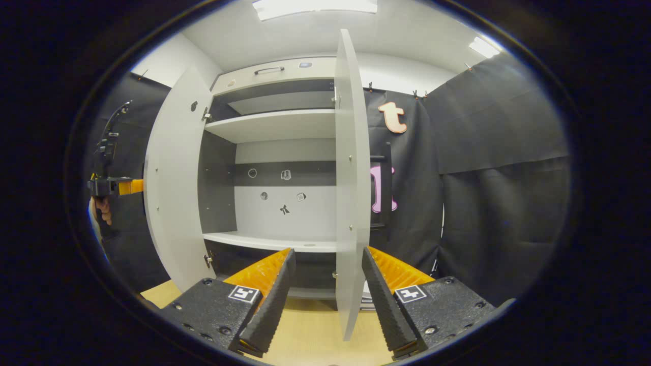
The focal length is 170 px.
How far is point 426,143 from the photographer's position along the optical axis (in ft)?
3.132

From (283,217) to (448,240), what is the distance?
1082 mm

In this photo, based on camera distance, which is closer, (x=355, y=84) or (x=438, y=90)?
(x=355, y=84)

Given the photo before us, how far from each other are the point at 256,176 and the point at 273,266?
674mm

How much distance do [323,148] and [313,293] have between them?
65.2 cm

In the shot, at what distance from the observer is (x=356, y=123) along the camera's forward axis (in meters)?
0.166

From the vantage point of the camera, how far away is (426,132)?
95.9cm

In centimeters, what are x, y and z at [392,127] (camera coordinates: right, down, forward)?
(44.7, -45.2, 97.0)

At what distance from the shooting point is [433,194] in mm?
936

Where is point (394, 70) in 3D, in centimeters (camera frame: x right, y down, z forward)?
(61.4, -118.4, 101.2)

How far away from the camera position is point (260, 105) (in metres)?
0.593

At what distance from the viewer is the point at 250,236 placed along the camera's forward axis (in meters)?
0.559

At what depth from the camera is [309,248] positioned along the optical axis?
414 millimetres

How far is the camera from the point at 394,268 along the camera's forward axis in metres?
0.102

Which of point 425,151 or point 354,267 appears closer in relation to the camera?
point 354,267

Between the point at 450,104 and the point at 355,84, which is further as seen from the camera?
the point at 450,104

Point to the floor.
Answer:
[310, 330]

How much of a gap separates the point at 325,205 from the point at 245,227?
40.9 centimetres
